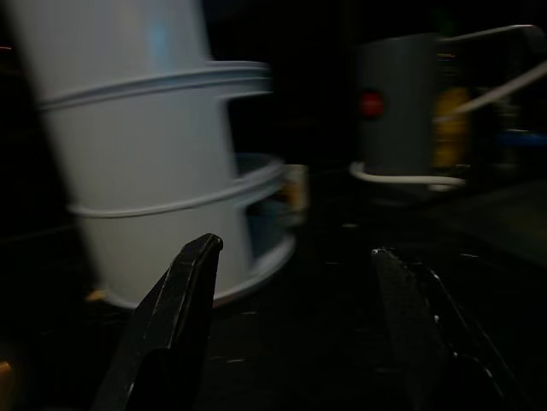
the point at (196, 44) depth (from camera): 290 mm
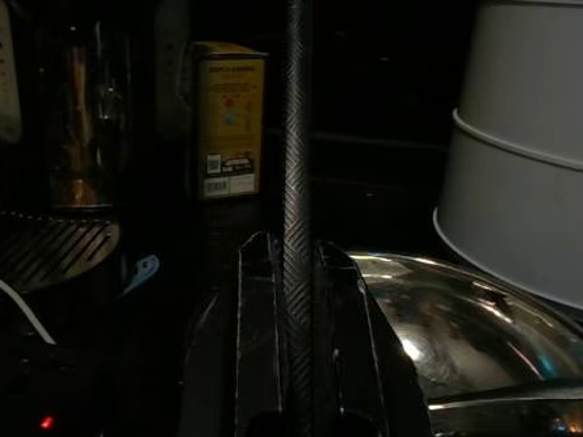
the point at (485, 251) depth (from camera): 421 mm
